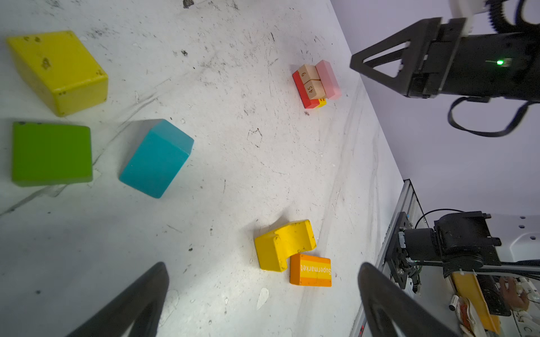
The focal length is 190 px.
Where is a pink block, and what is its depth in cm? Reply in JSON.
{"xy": [329, 81], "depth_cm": 31.5}
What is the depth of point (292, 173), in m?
0.256
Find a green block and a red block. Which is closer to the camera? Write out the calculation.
Green block: pixel (51, 148), depth ≈ 10.4 cm
Red block: pixel (310, 103), depth ≈ 31.5 cm
Compare the depths: 10.4 < 31.5
Closer: green block
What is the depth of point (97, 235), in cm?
11.7
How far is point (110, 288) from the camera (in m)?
0.115
